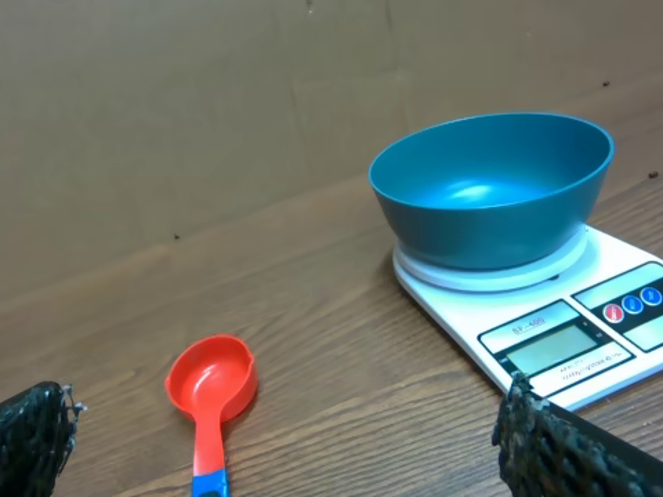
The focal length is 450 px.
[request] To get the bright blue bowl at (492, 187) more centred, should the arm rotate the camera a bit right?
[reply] yes
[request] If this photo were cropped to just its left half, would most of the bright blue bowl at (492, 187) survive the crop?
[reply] no
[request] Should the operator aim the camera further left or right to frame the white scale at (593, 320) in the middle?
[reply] right
